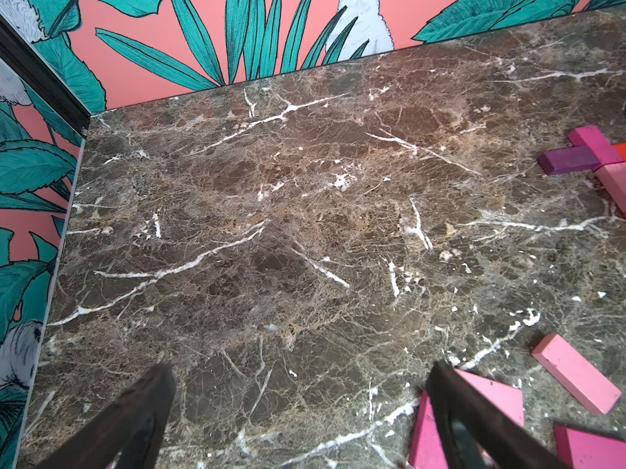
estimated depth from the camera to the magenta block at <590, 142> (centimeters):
38
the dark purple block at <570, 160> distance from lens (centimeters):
37
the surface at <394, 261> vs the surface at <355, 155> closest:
surface at <394, 261>
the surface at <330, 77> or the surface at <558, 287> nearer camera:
surface at <558, 287>
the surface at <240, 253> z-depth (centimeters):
34
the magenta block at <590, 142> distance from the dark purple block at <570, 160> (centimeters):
5
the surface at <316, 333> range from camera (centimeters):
30
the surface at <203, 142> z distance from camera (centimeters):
42
